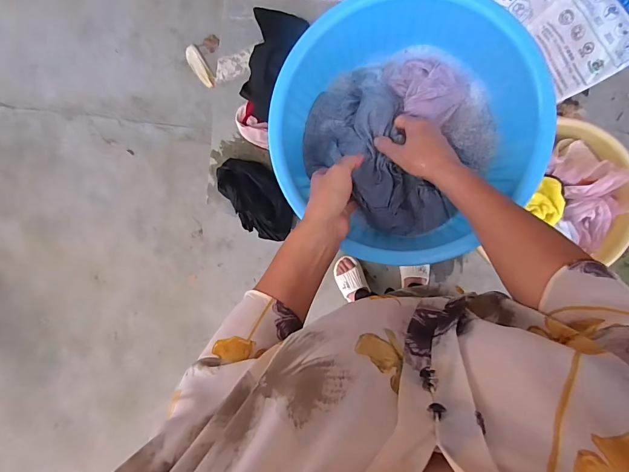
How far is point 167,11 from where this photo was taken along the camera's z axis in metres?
1.563

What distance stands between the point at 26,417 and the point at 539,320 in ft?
7.343

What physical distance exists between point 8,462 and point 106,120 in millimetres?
1650

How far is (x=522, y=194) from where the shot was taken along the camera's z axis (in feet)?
1.532

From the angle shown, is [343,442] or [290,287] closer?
[343,442]

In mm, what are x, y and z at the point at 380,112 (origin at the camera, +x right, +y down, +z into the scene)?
(97, -183, 555)

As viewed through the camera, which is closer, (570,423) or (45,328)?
(570,423)

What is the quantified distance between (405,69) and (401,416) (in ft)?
1.681

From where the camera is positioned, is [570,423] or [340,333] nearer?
[570,423]

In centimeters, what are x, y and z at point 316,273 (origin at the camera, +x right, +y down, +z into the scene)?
(0.2, 4.3, 43.2)

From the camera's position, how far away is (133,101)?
1615mm

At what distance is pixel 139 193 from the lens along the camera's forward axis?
160.6 cm

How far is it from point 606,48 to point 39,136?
2.004 metres

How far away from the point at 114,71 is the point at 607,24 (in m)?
1.700

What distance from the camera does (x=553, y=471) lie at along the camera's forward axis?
0.618 ft

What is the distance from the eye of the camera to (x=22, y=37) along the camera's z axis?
161.9 cm

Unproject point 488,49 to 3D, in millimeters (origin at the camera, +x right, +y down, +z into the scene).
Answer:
(231, -247, 496)

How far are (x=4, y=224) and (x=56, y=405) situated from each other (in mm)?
864

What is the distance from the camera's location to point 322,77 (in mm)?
566

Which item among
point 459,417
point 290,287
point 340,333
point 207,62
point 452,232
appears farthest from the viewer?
point 207,62

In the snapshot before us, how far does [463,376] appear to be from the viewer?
0.859 feet

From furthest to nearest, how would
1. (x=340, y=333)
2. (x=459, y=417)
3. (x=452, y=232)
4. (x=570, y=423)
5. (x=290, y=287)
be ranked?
1. (x=452, y=232)
2. (x=290, y=287)
3. (x=340, y=333)
4. (x=459, y=417)
5. (x=570, y=423)

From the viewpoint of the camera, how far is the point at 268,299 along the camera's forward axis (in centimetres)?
41.9
